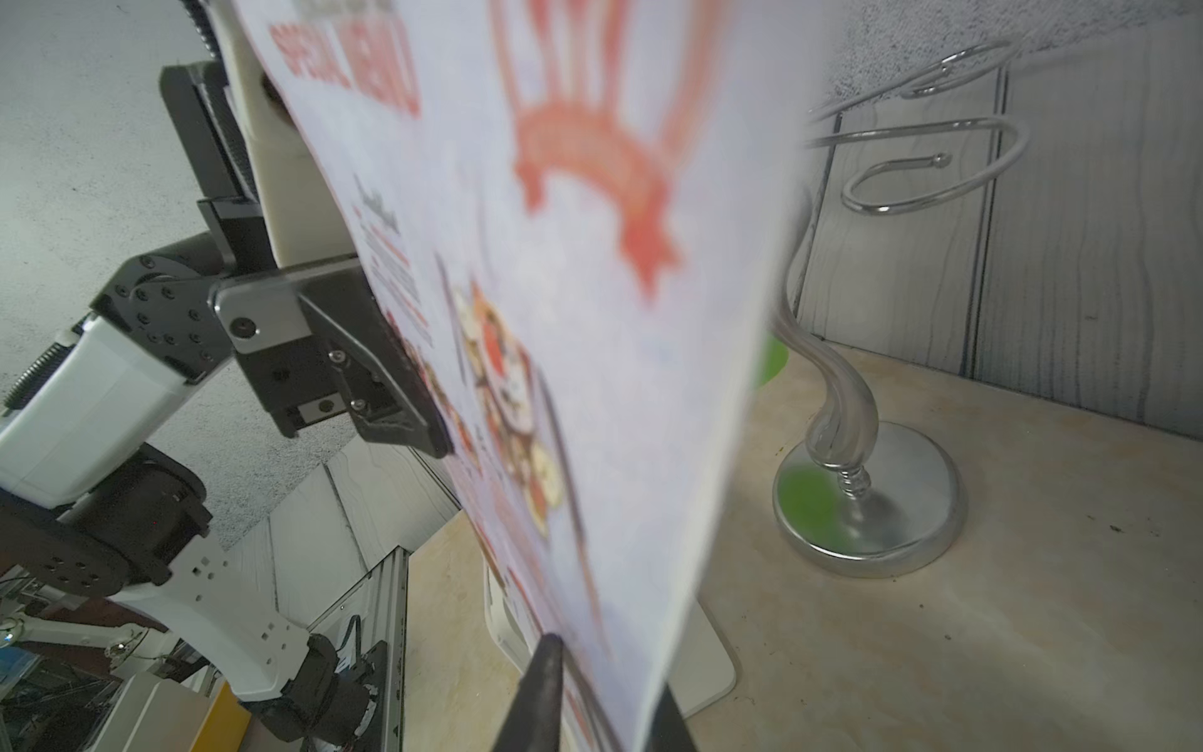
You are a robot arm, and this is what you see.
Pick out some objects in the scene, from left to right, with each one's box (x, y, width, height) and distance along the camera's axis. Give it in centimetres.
silver metal stand: [773, 37, 256, 540]; 35.9 cm
green object: [777, 465, 66, 66]; 38.5 cm

